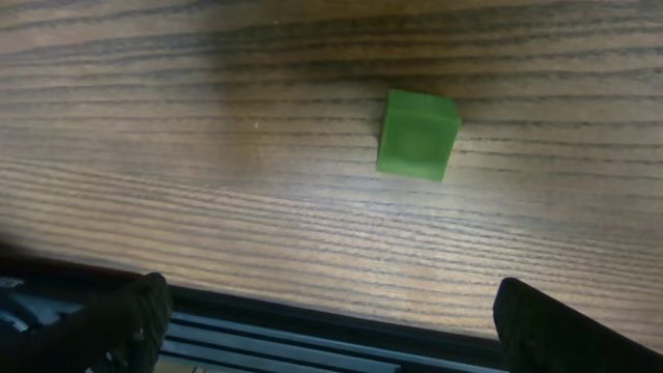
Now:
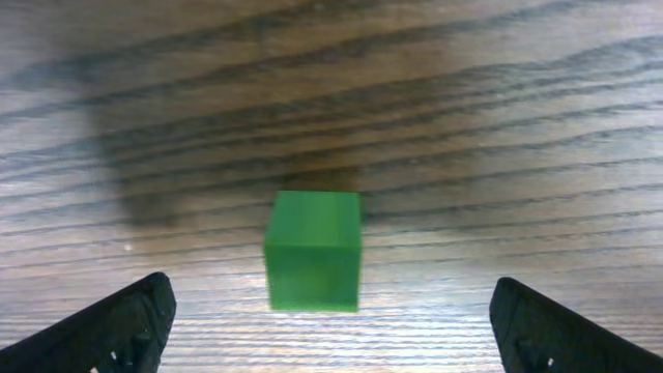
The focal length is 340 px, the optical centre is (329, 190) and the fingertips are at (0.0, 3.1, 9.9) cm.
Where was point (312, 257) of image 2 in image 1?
[422, 126]
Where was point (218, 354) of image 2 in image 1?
[295, 237]
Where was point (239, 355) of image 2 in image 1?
[313, 240]
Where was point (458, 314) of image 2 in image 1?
[504, 224]
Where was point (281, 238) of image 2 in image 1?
[401, 110]
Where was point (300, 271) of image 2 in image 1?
[410, 137]
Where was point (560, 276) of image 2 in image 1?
[597, 199]
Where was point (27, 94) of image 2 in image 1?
out of view
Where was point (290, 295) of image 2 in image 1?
[398, 155]
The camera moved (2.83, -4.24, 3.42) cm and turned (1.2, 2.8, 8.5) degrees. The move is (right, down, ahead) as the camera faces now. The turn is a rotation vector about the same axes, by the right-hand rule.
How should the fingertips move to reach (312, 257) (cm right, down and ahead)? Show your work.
Match in image 1: (422, 126)
Lens distortion: small
With the camera's turn undone = (422, 126) rotated by (-1.2, -2.8, -8.5) degrees = (394, 122)
Shift in y = 122 - 257 = -135 px
Pixels from centre = 122 - 190 = -68 px
Depth = (focal length * move down - pixels from centre * move ahead) / shift = (340 * (-4.24) - (-68) * 3.42) / (-135) = (-1441.6 - (-232.56)) / (-135) = -1209.04 / (-135) = 9.0 cm
Right of the camera = (x - centre x) * depth / focal length = (312 - 329) * 9.0 / 340 = -0.5 cm
Down from the camera = (y - centre y) * depth / focal length = (257 - 190) * 9.0 / 340 = 1.8 cm
From the fingertips = (right, down, depth) - fingertips = (-0.5, 1.8, 9.0) - (0.0, 3.1, 9.9) = (-0.5, -1.3, -0.9) cm
Between the fingers? maybe
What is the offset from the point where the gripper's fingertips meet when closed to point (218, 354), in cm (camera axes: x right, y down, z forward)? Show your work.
Match in image 1: (295, 237)
Lens distortion: small
With the camera's turn undone = (295, 237) rotated by (-1.2, -2.8, -8.5) degrees = (286, 250)
Shift in y = 250 - 354 = -104 px
Pixels from centre = 250 - 190 = 60 px
Depth = (focal length * move down - pixels from centre * move ahead) / shift = (340 * (-4.24) - 60 * 3.42) / (-104) = (-1441.6 - 205.2) / (-104) = -1646.8 / (-104) = 15.8 cm
Right of the camera = (x - centre x) * depth / focal length = (218 - 329) * 15.8 / 340 = -5.2 cm
Down from the camera = (y - centre y) * depth / focal length = (354 - 190) * 15.8 / 340 = 7.6 cm
From the fingertips = (right, down, depth) - fingertips = (-5.2, 7.6, 15.8) - (0.0, 3.1, 9.9) = (-5.2, 4.5, 5.9) cm
Between the fingers? no
